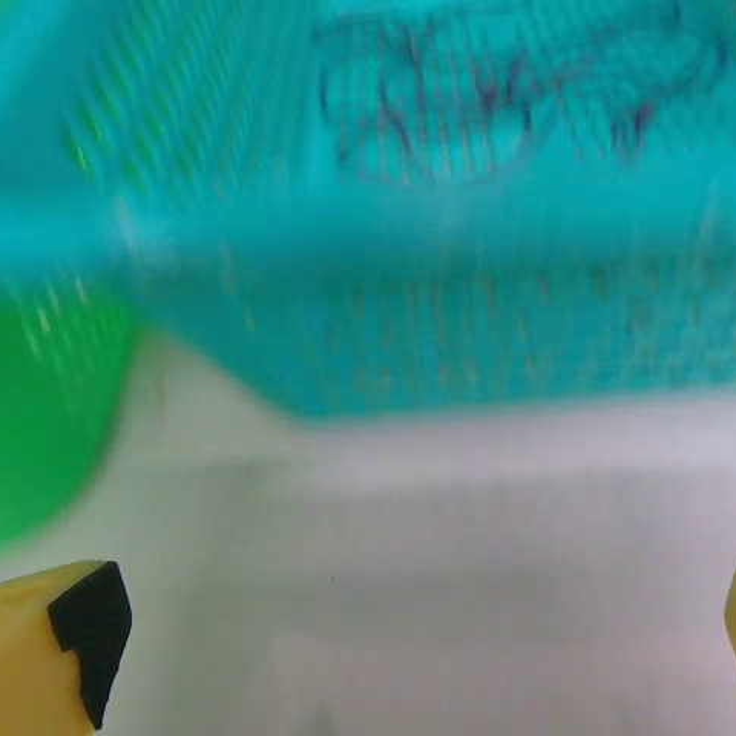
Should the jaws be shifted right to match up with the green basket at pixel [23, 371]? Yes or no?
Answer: No.
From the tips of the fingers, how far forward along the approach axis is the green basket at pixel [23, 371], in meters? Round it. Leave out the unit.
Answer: 0.05
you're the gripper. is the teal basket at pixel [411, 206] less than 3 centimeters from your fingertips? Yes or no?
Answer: No.
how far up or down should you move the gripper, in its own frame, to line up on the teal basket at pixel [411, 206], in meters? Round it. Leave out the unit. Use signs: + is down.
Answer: -0.06
